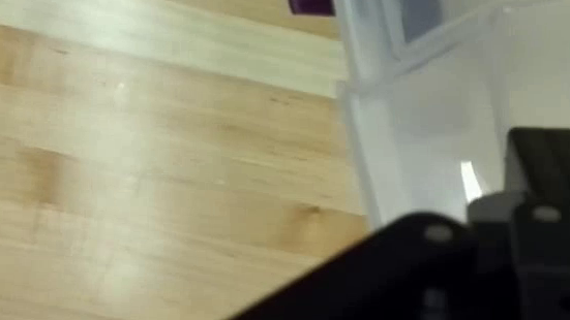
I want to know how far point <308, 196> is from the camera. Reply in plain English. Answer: Roughly 0.352 meters from the viewpoint.
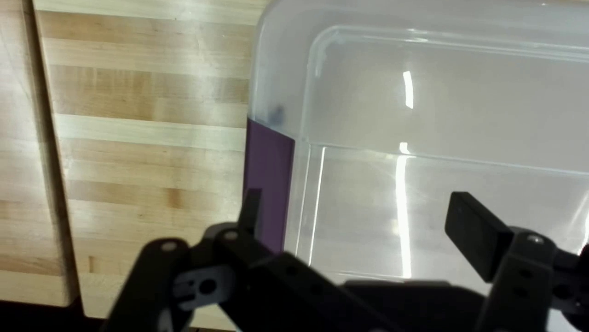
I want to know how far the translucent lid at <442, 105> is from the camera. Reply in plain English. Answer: Roughly 0.198 meters from the viewpoint.
